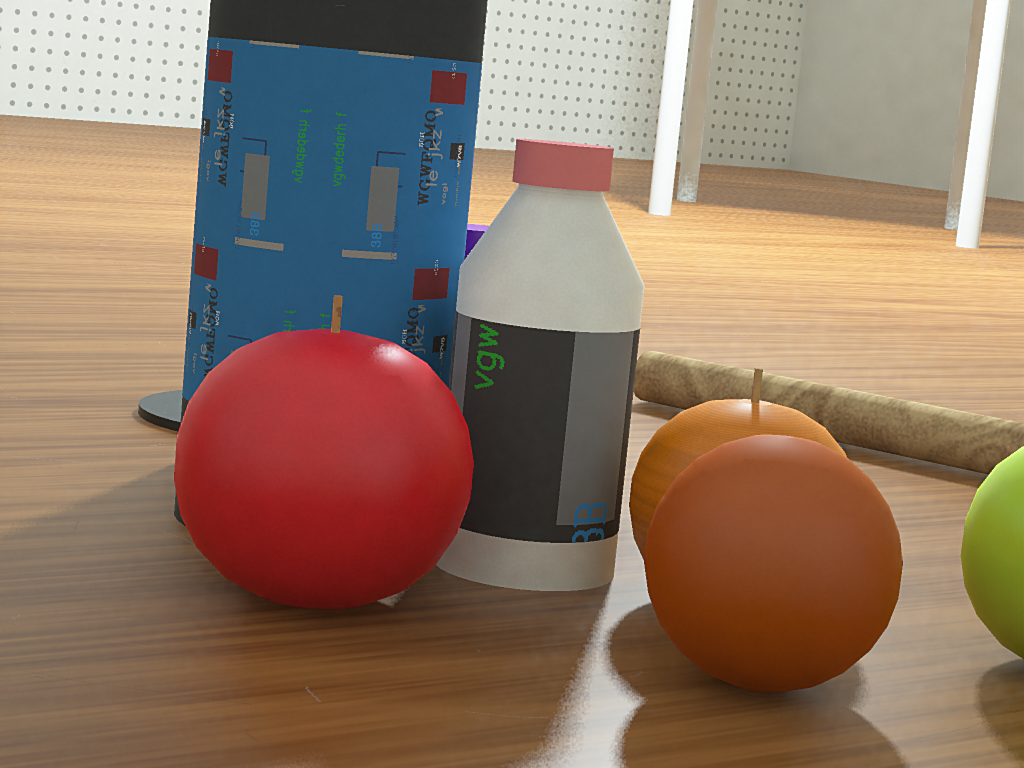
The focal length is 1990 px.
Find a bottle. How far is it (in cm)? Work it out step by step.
Position in the image: (546, 377)
Endpoints: (521, 588), (565, 142)
Apparent size = √((565 − 521)² + (588 − 142)²) = 448 px
Real size ≈ 13.4 cm
Distance = focal length × real size ÷ apparent size = 1990 × 13.4 ÷ 448 = 59.5 cm
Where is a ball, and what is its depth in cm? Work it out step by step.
Position in the image: (773, 563)
Endpoints: (645, 547), (900, 579)
Apparent size = √((900 − 645)² + (579 − 547)²) = 257 px
Real size ≈ 6.5 cm
Distance = focal length × real size ÷ apparent size = 1990 × 6.5 ÷ 257 = 50.3 cm
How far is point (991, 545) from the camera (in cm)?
54.8
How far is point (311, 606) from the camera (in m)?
0.547
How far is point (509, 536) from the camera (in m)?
0.599
